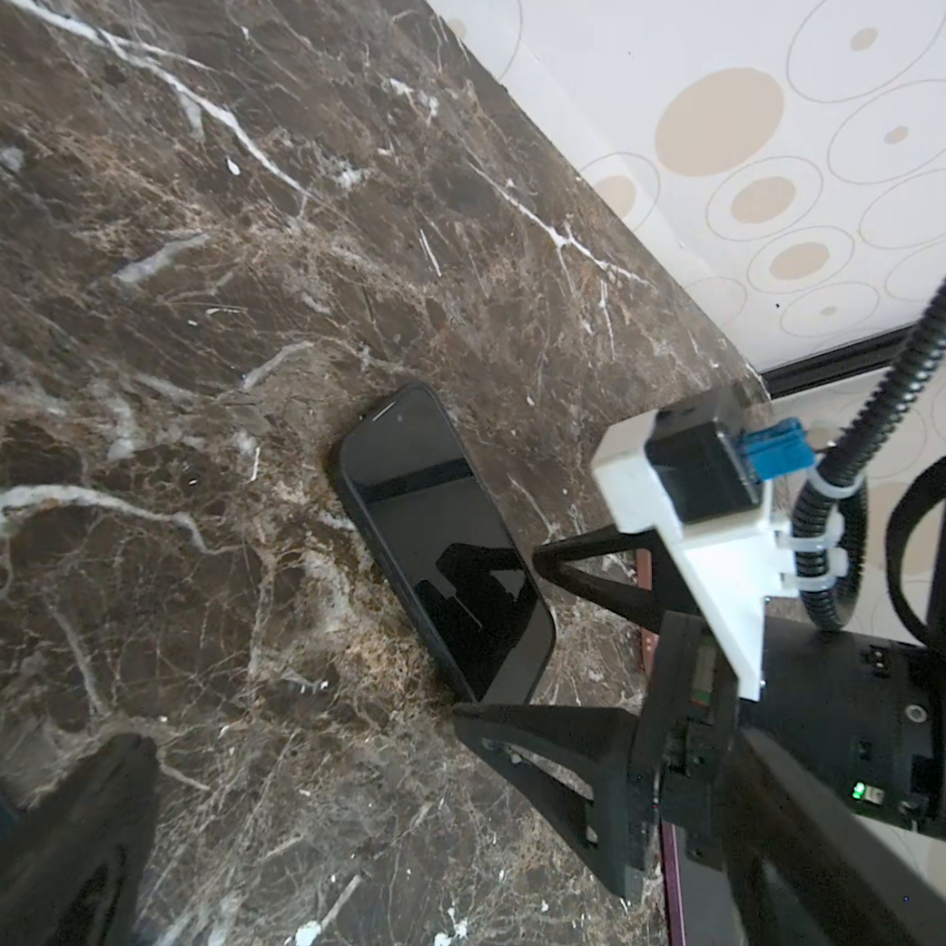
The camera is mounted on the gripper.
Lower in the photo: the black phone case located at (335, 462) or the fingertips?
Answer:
the fingertips
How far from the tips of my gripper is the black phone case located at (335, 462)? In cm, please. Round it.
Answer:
16 centimetres
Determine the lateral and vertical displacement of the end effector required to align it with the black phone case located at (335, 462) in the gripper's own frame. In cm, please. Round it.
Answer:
left: 4 centimetres, then down: 4 centimetres
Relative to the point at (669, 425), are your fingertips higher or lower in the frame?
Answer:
lower
